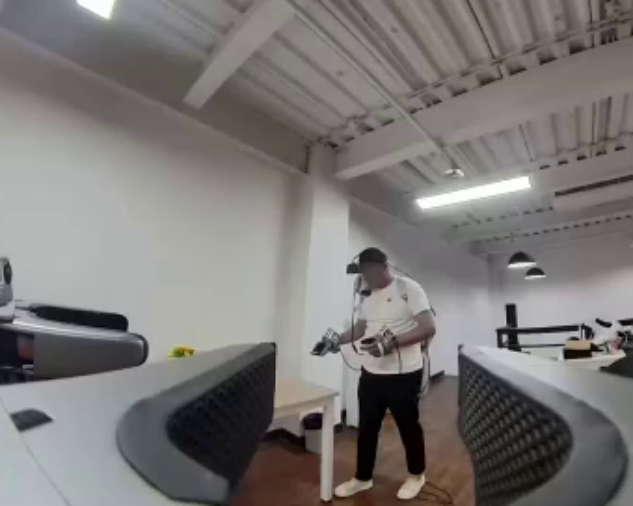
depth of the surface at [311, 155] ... 2.92 m.
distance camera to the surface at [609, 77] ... 1.03 m.
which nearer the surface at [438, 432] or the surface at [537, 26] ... The surface at [537, 26].
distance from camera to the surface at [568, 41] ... 1.12 m.
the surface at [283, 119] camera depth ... 2.65 m.
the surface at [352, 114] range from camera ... 2.44 m.
